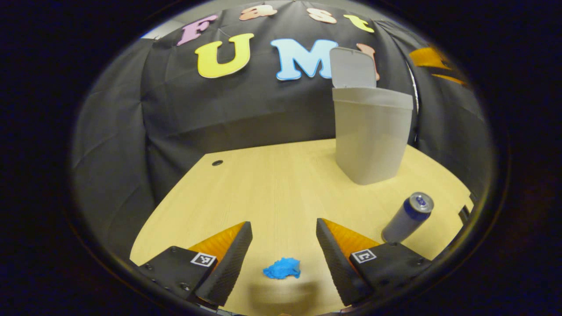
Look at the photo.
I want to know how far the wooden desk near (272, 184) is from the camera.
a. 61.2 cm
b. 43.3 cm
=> b
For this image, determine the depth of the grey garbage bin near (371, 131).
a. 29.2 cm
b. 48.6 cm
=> a
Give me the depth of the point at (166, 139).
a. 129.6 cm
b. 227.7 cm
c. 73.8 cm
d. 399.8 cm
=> c
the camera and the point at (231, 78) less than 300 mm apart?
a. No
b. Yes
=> a
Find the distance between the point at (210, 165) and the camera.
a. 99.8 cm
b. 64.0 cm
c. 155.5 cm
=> b
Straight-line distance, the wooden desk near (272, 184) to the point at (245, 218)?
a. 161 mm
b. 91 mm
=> a
